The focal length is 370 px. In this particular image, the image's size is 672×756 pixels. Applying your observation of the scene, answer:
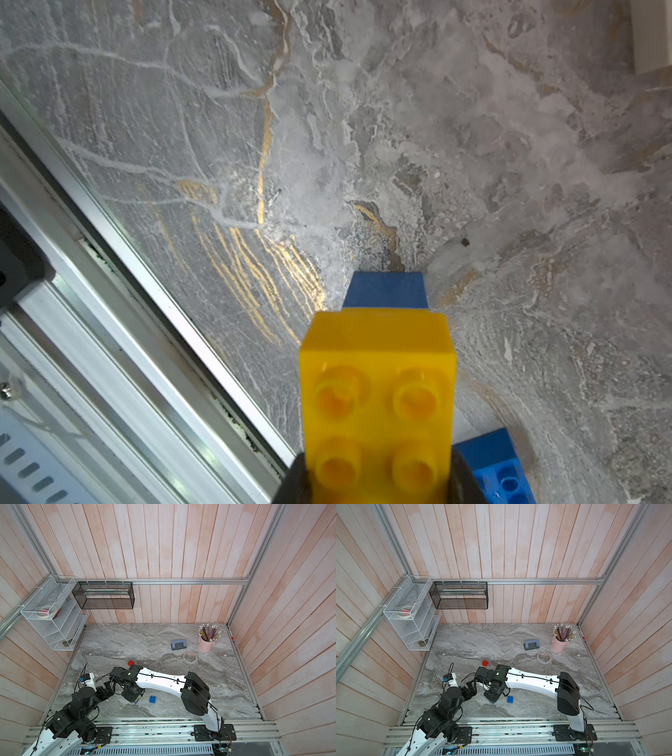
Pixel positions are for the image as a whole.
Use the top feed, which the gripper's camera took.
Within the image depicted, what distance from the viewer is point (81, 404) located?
0.707 ft

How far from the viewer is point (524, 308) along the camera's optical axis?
160 mm

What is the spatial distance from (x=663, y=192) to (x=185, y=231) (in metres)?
0.210

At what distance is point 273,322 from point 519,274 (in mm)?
118

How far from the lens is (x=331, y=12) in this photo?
0.146 m

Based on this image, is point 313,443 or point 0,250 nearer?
point 313,443

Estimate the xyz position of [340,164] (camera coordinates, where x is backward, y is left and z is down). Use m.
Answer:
(-0.159, -0.003, -0.034)

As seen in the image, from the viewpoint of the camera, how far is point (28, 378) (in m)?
0.214

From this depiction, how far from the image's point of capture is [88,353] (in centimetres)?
20.6

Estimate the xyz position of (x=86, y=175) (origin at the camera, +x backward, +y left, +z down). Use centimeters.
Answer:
(-18.0, 10.9, -3.1)

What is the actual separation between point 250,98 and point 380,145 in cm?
5.6

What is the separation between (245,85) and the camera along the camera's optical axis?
0.158 metres

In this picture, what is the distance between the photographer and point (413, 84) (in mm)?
146

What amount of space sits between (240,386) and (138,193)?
0.322 ft

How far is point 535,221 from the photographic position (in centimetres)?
15.1

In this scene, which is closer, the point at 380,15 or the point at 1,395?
the point at 380,15

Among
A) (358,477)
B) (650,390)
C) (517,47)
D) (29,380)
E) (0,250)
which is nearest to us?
(358,477)
